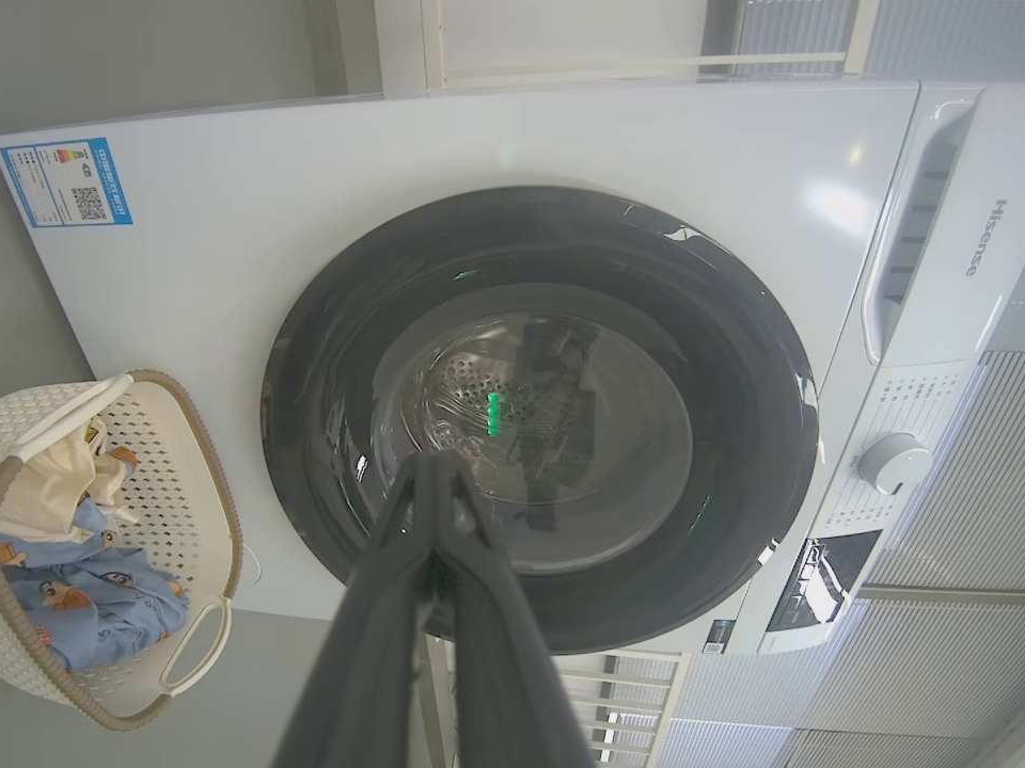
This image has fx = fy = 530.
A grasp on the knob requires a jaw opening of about 2.0in.
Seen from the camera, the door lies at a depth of 14.4in.
